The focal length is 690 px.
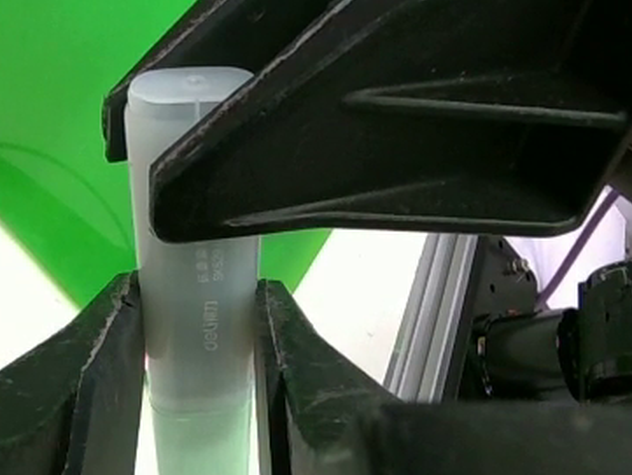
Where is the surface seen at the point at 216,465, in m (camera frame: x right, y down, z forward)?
(-0.024, 0.055, 0.166)

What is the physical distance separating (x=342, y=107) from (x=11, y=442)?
0.067 meters

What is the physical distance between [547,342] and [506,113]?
1.143ft

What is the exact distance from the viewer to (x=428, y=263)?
0.468 meters

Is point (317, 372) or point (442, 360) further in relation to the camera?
point (442, 360)

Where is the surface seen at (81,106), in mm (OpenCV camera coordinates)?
(-103, -57, 289)

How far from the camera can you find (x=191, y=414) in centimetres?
15.3

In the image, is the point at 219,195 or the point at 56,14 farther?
the point at 56,14

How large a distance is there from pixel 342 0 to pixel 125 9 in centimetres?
24.7

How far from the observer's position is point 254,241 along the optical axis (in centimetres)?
13.7

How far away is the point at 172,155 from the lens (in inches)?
4.26

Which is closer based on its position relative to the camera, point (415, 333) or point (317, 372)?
point (317, 372)

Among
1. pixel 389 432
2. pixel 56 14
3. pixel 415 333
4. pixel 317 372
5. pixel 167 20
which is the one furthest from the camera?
pixel 415 333

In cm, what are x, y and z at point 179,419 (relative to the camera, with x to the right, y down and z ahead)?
(-3.1, 4.1, 15.4)

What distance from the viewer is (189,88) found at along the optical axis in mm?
114

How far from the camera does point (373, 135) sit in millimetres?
113

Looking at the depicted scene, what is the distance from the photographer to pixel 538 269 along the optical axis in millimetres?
580

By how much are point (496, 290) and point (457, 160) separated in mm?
397

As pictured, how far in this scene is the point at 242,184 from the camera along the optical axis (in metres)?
0.110

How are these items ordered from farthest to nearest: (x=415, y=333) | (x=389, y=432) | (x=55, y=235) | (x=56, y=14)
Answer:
(x=415, y=333) → (x=56, y=14) → (x=55, y=235) → (x=389, y=432)

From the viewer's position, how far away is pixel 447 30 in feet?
0.346

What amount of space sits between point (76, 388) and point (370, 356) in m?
0.322

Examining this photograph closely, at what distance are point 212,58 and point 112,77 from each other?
203 mm
